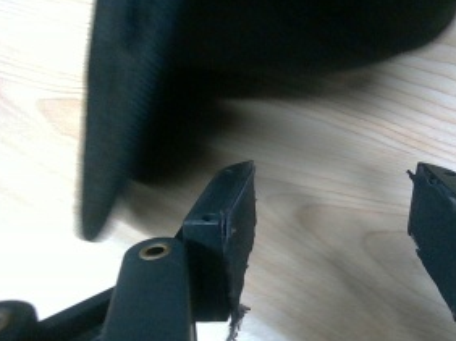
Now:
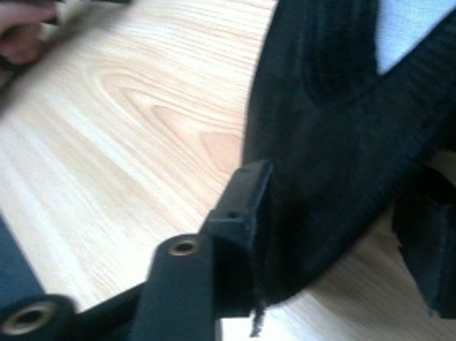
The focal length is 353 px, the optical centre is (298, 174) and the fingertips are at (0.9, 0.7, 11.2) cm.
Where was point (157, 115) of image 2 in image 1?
out of view
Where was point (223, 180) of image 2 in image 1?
[65, 142]
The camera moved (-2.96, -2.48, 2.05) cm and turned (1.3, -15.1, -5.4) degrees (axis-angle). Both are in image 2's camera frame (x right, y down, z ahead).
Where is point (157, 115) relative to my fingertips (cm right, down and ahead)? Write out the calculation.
Same point in image 1: out of view, so can't triangulate
Estimated depth ~ 24.3 cm
Right of the camera = (x - centre x) * depth / focal length = (157 - 298) * 24.3 / 353 = -9.7 cm
Down from the camera = (y - centre y) * depth / focal length = (115 - 174) * 24.3 / 353 = -4.1 cm
Offset = (right, down, depth) - fingertips = (-9.7, -4.1, 24.3) - (0.9, 0.7, 11.2) = (-10.6, -4.8, 13.1) cm
Between the fingers? no
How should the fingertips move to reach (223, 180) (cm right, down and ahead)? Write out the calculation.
Same point in image 1: (65, 142)
Lens distortion: small
With the camera's turn undone = (65, 142) rotated by (-1.3, 15.1, 5.4) degrees = (184, 138)
Parallax in y = 138 - 180 = -42 px
Pixels from centre = 138 - 174 = -36 px
Depth = (focal length * move down - pixels from centre * move ahead) / parallax = (353 * (-2.48) - (-36) * 2.05) / (-42) = (-875.44 - (-73.8)) / (-42) = -801.64 / (-42) = 19.1 cm
Right of the camera = (x - centre x) * depth / focal length = (223 - 298) * 19.1 / 353 = -4.1 cm
Down from the camera = (y - centre y) * depth / focal length = (180 - 174) * 19.1 / 353 = 0.3 cm
Offset = (right, down, depth) - fingertips = (-4.1, 0.3, 19.1) - (0.9, 0.7, 11.2) = (-5.0, -0.4, 7.9) cm
Between the fingers? no
